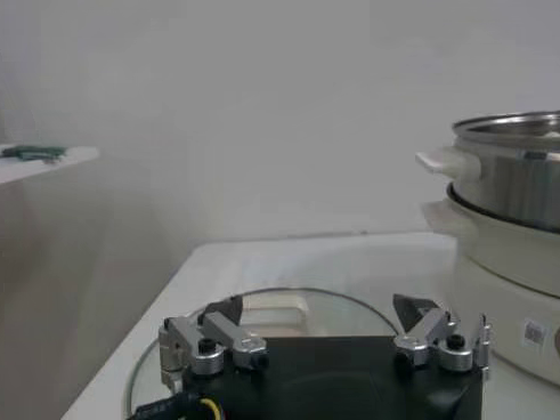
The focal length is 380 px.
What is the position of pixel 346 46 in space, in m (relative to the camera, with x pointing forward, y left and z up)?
(0.617, -0.110, 0.271)

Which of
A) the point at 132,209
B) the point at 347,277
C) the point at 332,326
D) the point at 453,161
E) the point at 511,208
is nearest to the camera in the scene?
the point at 511,208

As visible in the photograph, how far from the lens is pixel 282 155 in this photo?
26.86 inches

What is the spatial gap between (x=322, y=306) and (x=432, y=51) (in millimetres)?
452

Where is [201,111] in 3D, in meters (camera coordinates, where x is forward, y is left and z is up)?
(0.672, 0.138, 0.174)

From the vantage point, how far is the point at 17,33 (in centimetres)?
66.1

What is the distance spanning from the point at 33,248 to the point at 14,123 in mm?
246

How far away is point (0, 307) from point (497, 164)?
97.6 centimetres

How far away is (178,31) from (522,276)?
0.613 m

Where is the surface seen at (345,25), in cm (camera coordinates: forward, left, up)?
(60.7, -10.7, 30.0)

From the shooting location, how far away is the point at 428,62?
61.2 centimetres

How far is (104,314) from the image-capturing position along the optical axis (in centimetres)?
81.7

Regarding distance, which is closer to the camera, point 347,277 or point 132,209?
point 347,277

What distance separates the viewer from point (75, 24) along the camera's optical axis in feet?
2.125

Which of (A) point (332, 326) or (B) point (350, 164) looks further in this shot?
(B) point (350, 164)

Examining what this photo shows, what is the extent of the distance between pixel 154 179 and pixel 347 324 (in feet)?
1.525

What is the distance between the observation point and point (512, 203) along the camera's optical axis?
0.988 feet

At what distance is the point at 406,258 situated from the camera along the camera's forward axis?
1.945ft

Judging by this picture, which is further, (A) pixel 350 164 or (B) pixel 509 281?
(A) pixel 350 164

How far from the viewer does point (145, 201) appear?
0.731 m

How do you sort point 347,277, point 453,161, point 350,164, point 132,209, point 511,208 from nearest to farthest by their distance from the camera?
point 511,208 < point 453,161 < point 347,277 < point 350,164 < point 132,209

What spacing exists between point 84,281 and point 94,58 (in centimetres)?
43.8

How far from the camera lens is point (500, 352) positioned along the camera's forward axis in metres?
0.341
